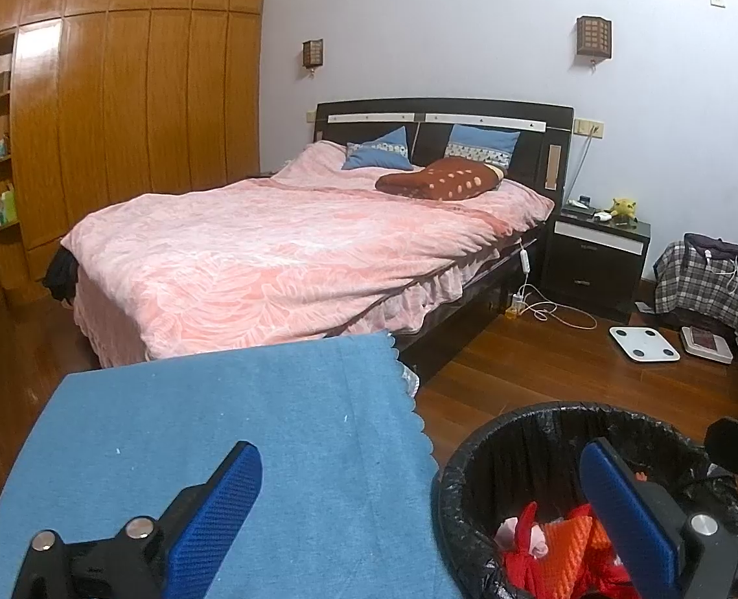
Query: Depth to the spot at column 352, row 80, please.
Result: 266.7 cm
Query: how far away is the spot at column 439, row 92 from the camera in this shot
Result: 229.0 cm
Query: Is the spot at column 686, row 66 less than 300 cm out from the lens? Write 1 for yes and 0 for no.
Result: 1
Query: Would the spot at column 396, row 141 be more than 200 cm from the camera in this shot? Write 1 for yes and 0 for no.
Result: 1
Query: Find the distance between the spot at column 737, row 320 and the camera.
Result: 132.2 cm
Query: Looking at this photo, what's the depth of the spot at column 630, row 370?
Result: 132.7 cm
